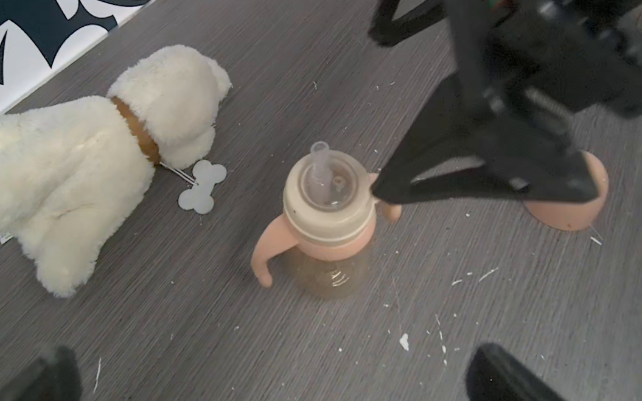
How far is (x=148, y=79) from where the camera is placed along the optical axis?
34.0 cm

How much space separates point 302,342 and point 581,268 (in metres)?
0.231

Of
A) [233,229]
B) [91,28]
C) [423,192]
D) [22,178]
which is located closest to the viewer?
[423,192]

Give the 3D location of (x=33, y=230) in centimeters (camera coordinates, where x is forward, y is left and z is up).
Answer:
(30.5, 23.1, -2.3)

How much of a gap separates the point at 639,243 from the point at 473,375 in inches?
14.25

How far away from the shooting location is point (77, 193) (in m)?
0.313

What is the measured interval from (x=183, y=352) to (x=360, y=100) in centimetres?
29.9

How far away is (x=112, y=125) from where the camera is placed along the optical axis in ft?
1.054

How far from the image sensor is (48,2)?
0.465 metres

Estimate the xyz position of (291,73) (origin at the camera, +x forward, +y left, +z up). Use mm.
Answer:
(489, 38, 149)

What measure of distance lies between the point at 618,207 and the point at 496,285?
13.7 centimetres

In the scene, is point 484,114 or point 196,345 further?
point 196,345

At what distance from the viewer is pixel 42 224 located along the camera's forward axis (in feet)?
1.007

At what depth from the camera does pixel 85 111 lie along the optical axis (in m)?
0.313

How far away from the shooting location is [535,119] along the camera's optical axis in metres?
0.135

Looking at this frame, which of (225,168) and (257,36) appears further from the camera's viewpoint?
(257,36)

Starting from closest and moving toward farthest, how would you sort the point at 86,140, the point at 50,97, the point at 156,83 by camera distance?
the point at 86,140
the point at 156,83
the point at 50,97

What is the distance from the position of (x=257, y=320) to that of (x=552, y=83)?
273mm

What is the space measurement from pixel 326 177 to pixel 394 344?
0.478 ft

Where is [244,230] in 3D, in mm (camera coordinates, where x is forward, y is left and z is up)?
(382, 73, -24)

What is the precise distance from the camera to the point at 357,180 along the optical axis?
26.8 cm

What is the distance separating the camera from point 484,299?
357 mm

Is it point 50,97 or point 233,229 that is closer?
point 233,229
